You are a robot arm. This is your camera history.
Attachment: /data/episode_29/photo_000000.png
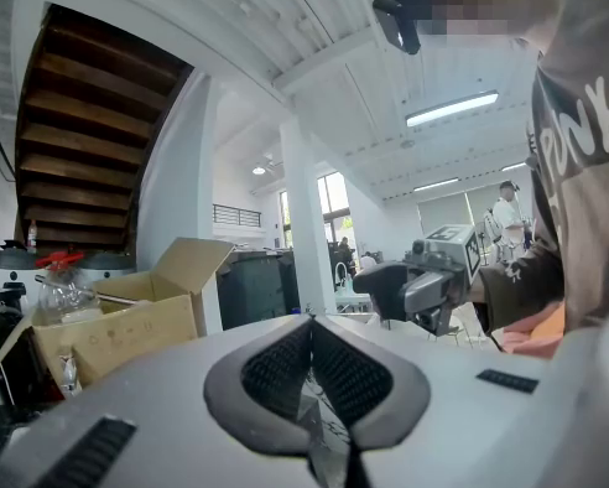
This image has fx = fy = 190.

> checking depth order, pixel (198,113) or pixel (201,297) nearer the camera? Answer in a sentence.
Pixel (201,297) is the nearer one.
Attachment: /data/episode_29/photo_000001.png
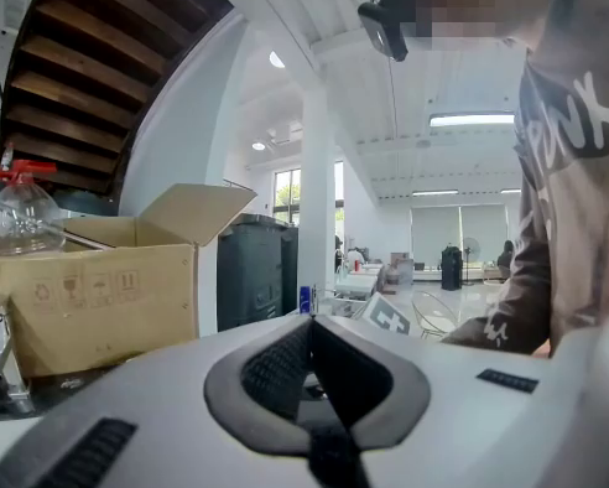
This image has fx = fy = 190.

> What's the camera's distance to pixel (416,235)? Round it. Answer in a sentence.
It's 4.5 metres away.
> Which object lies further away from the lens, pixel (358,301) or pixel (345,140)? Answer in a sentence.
Pixel (345,140) lies farther out.
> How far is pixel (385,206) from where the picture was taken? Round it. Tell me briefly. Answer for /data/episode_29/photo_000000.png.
5.1 metres from the camera.
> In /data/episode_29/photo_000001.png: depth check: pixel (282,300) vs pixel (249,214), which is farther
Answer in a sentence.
Pixel (282,300) is farther.
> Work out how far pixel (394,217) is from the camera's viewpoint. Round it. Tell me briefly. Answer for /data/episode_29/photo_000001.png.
Roughly 4.6 metres from the viewpoint.
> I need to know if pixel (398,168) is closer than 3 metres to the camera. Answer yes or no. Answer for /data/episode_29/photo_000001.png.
no
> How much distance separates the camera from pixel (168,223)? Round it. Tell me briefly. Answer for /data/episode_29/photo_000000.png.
Maybe 1.2 metres.
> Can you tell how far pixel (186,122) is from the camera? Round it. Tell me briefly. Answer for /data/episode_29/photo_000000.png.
Depth: 1.2 metres.
